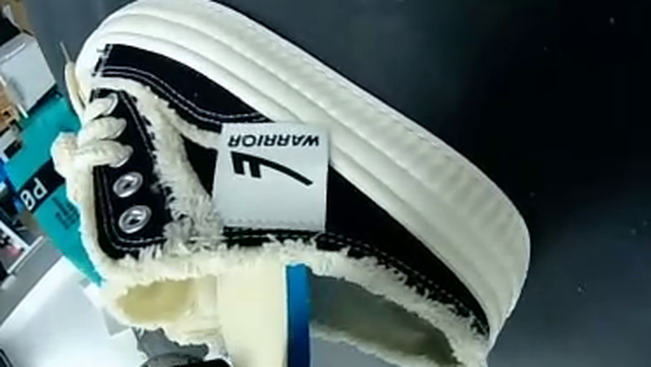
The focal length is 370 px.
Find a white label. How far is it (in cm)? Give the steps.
Pixel: (272, 165)
Edges: (217, 172), (327, 178)
Apparent span = sqrt((327 - 217)^2 + (178 - 172)^2) = 110 px
Physical span: about 3.2 cm
Depth = focal length * physical span / apparent span = 370 * 3.2 / 110 = 10.8 cm
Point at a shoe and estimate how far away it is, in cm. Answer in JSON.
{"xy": [416, 259], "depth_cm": 9.6}
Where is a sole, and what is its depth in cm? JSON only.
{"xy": [416, 178], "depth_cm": 9.6}
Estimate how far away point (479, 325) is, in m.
0.097
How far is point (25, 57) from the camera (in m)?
1.098
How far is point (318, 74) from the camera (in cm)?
11.5
